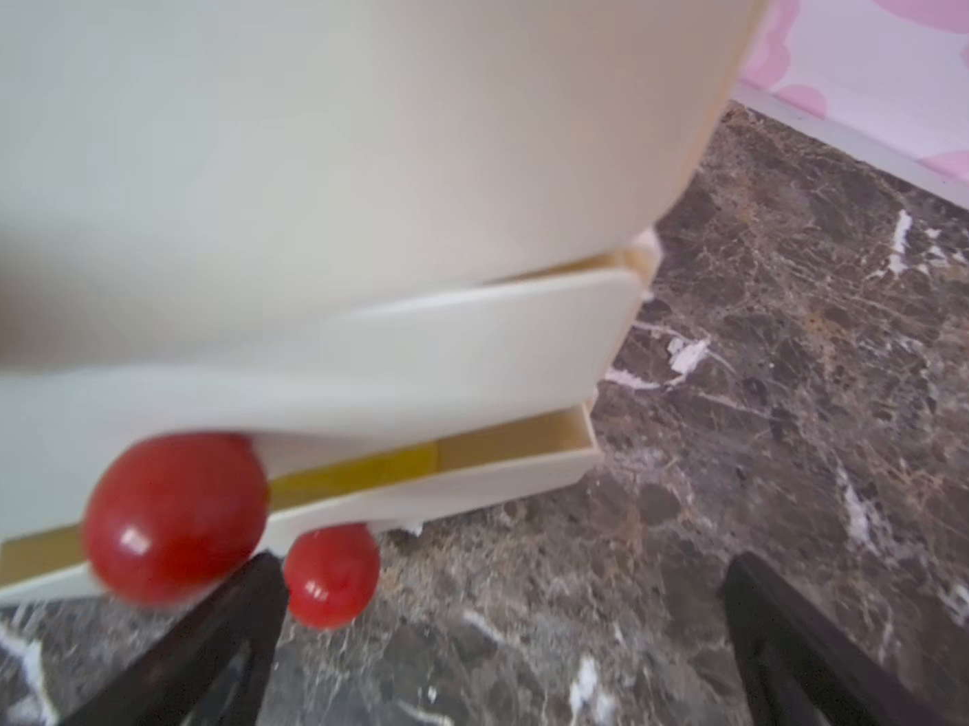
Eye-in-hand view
Along the tool's pointing axis, how far past the tip is the lowest knob seen at column 333, row 575? Tell me briefly.
Answer:
1.2 inches in the pointing direction.
From the jaws, how far left or right is the lowest knob seen at column 333, row 575? Tell me briefly.
Answer:
2.0 inches left, approximately.
